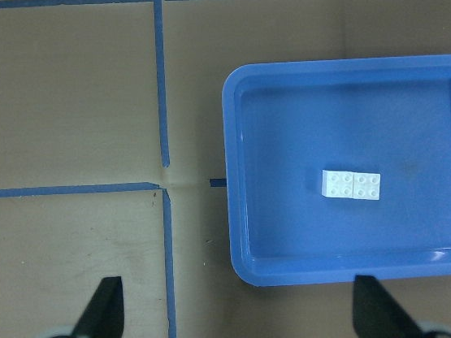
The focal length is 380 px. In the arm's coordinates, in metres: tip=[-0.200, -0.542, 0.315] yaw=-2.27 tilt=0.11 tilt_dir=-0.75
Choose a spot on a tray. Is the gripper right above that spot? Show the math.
Tray: pixel (229, 184)
Where the gripper would land: (219, 190)
Error right in the picture: about 0.011 m
Error up in the picture: about 0.012 m
Picture right, in the arm's axes = (cos(yaw), sin(yaw)) = (cos(-2.27), sin(-2.27)) = (-0.644, -0.765)
Picture up, in the arm's axes = (-sin(yaw), cos(yaw)) = (0.765, -0.644)
Move = error right * picture right + error up * picture up = 0.011 * (-0.644, -0.765) + 0.012 * (0.765, -0.644) = (0.002, -0.016) m
Goal = tip + move = (-0.200, -0.542) + (0.002, -0.016) = (-0.198, -0.558) m
Distance to move = sqrt(0.002^2 + (-0.016)^2) = 0.016 m
Lined up (within 0.02 m)? 0.016 < 0.02, so yes
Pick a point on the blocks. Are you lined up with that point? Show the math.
Blocks: pixel (351, 184)
Where the gripper would land: (219, 190)
Error right in the picture: about 0.161 m
Error up in the picture: about 0.009 m
Picture right, in the arm's axes = (cos(yaw), sin(yaw)) = (cos(-2.27), sin(-2.27)) = (-0.644, -0.765)
Picture up, in the arm's axes = (-sin(yaw), cos(yaw)) = (0.765, -0.644)
Move = error right * picture right + error up * picture up = 0.161 * (-0.644, -0.765) + 0.009 * (0.765, -0.644) = (-0.097, -0.129) m
Goal = tip + move = (-0.200, -0.542) + (-0.097, -0.129) = (-0.297, -0.671) m
Distance to move = sqrt((-0.097)^2 + (-0.129)^2) = 0.161 m
Lined up (within 0.02 m)? 0.161 >= 0.02, so no
